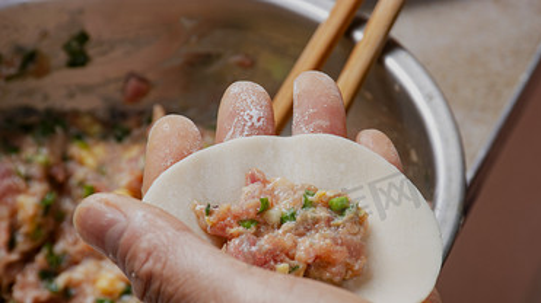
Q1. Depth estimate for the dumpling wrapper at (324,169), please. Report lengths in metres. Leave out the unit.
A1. 0.311

